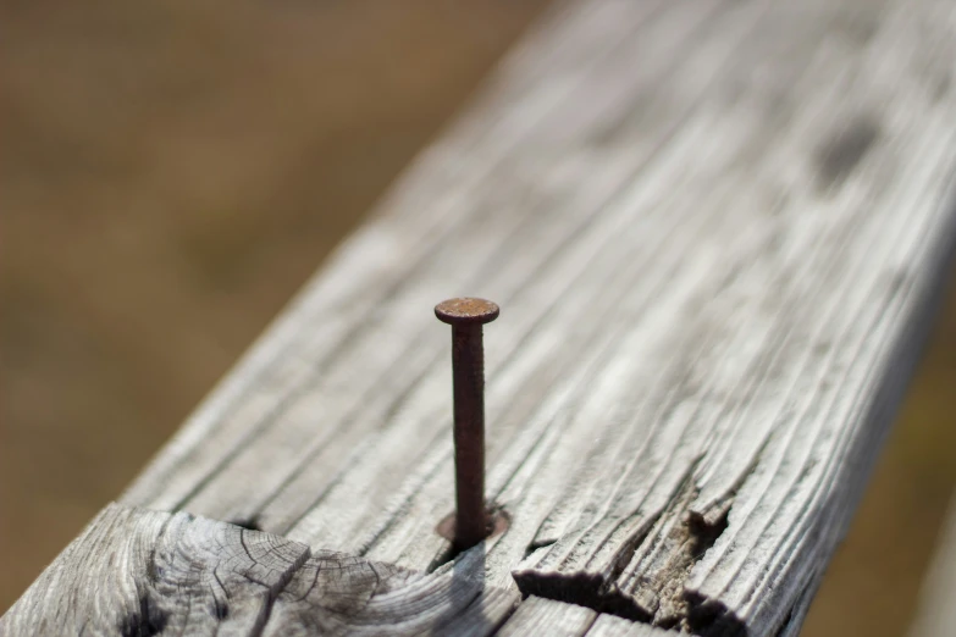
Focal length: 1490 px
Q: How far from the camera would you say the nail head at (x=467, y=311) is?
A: Approximately 207 mm
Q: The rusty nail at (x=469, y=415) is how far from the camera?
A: Approximately 209 mm
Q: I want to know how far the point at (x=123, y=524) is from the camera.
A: Approximately 203 mm
